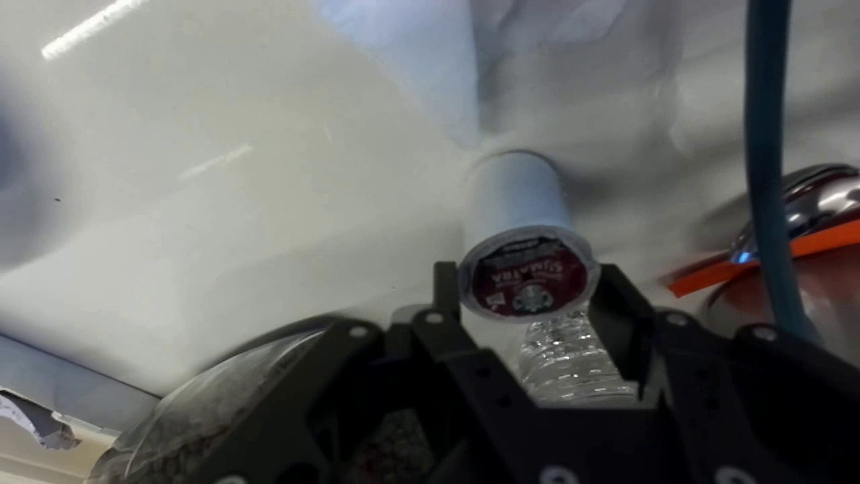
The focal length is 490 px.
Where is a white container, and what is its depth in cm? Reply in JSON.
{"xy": [516, 192], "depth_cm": 16.5}
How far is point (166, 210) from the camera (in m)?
0.208
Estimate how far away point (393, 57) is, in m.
0.155
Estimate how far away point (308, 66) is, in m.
0.161
